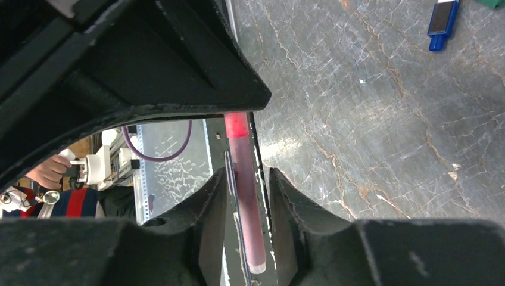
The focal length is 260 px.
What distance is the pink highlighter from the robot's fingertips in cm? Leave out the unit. 3.2
